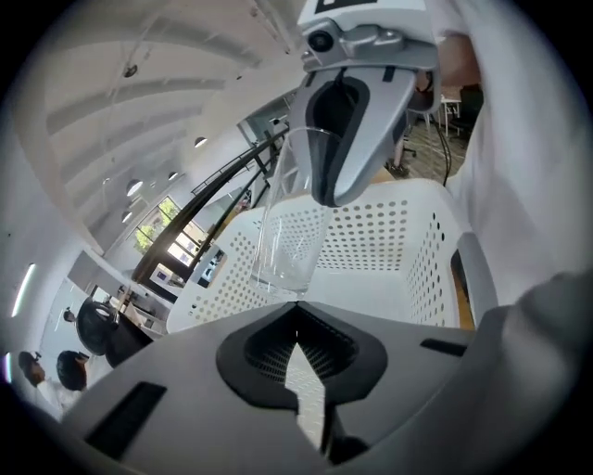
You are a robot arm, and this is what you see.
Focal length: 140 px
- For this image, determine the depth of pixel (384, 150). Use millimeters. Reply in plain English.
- The camera sees pixel (384, 150) at a depth of 65 mm.
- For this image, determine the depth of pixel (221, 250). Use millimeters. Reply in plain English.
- The camera sees pixel (221, 250) at a depth of 255 mm.
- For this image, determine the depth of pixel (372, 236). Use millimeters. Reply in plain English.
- The camera sees pixel (372, 236) at a depth of 205 mm.
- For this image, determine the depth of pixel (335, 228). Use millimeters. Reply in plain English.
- The camera sees pixel (335, 228) at a depth of 220 mm.
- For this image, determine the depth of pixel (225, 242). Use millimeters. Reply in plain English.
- The camera sees pixel (225, 242) at a depth of 258 mm.
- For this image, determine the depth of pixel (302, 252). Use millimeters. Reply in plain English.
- The camera sees pixel (302, 252) at a depth of 96 mm.
